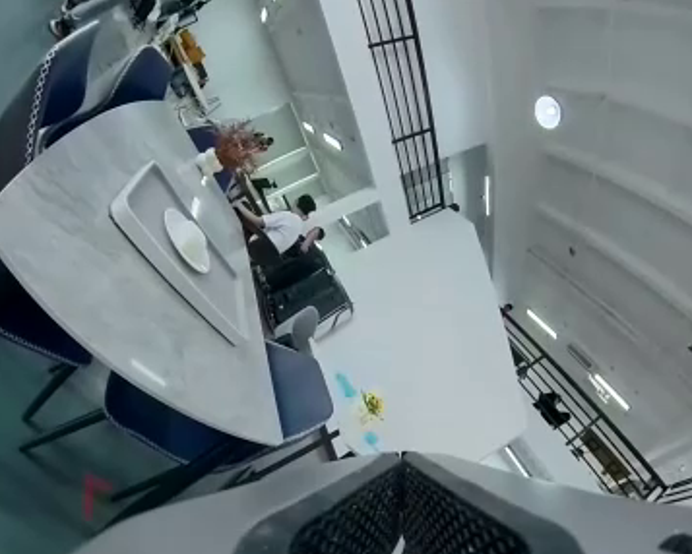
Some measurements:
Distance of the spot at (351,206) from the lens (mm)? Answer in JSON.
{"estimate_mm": 4693}

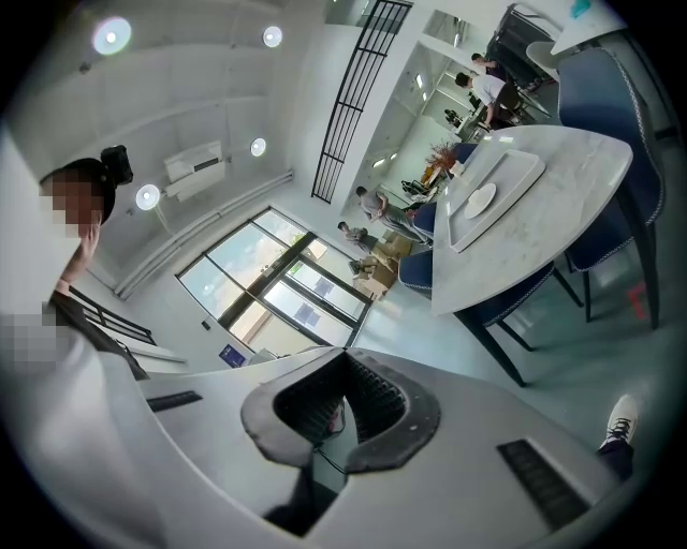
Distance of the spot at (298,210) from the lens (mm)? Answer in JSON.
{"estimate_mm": 4637}

